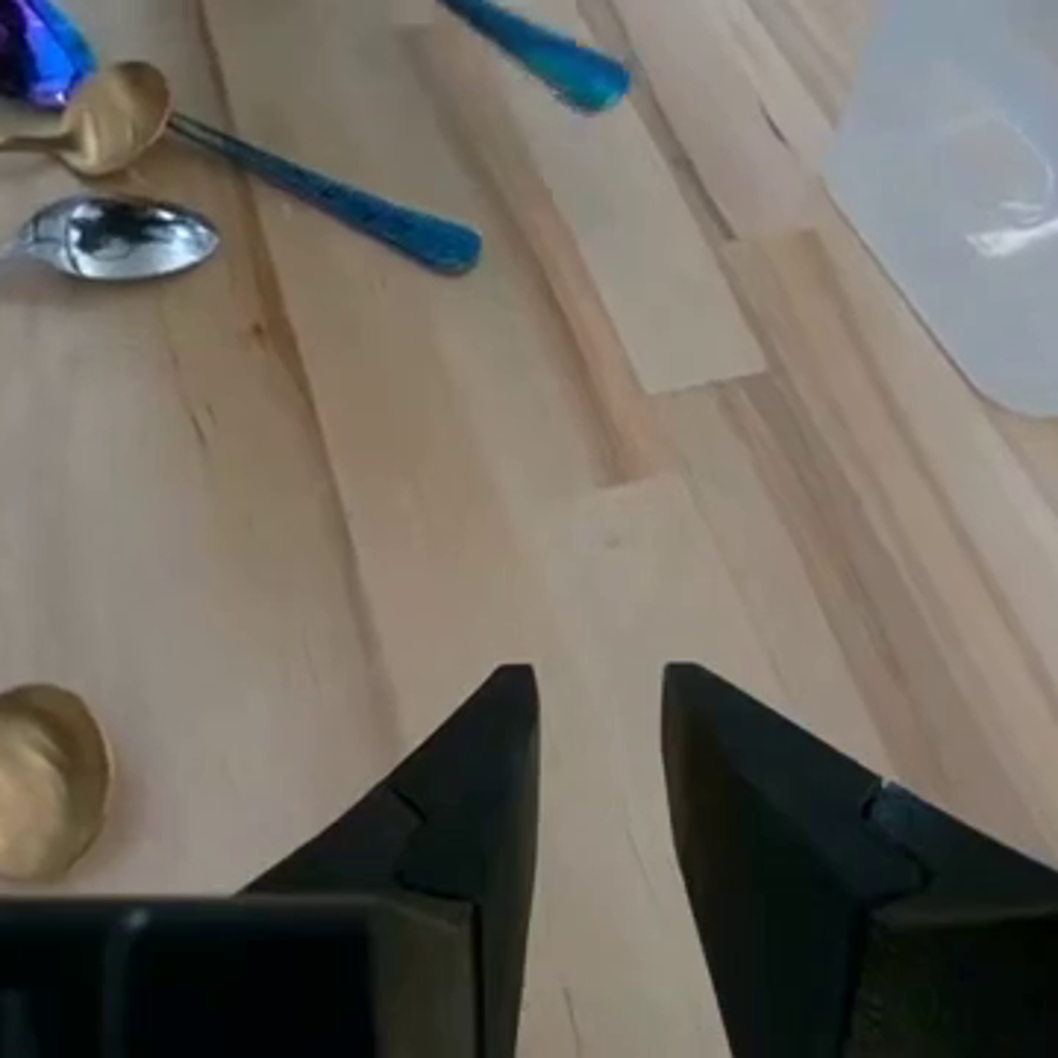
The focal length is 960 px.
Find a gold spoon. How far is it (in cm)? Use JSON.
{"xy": [30, 774], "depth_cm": 19.4}
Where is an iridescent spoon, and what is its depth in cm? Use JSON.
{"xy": [10, 42], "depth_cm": 28.1}
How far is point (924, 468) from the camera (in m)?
0.276
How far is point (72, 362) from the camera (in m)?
0.260
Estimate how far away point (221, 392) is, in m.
0.261
